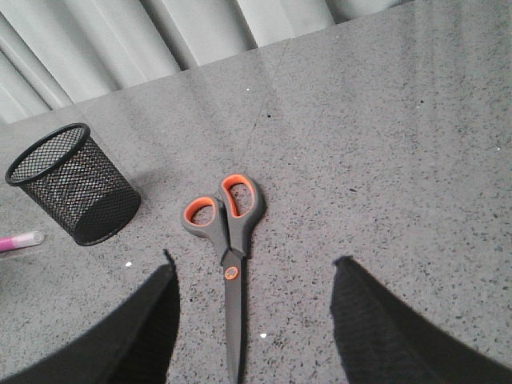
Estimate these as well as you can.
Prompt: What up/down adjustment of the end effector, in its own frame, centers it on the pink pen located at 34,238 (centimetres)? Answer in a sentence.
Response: For the arm to point straight at the pink pen located at 34,238, its up/down shift in the gripper's frame is 15.2 centimetres down.

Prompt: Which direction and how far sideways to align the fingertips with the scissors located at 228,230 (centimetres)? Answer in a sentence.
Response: The TCP must translate sideways to align with the scissors located at 228,230, by 2.4 centimetres to the left.

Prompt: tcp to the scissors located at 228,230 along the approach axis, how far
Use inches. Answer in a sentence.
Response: The axial distance from the jaws to the scissors located at 228,230 is 7.9 inches.

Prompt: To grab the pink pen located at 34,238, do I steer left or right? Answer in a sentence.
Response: With respect to the fingers, the pink pen located at 34,238 is located on the left.

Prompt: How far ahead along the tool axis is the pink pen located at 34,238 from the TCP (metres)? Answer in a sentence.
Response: Counting only the direction the gripper points, the pink pen located at 34,238 is ahead of the jaw tips by 0.318 metres.

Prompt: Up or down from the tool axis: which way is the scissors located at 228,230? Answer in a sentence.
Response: In the gripper frame, pointing straight at the scissors located at 228,230 requires the gripper to move down.

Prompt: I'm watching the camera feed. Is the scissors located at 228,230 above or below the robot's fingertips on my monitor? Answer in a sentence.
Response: The scissors located at 228,230 appears above the robot's fingertips in the frame.

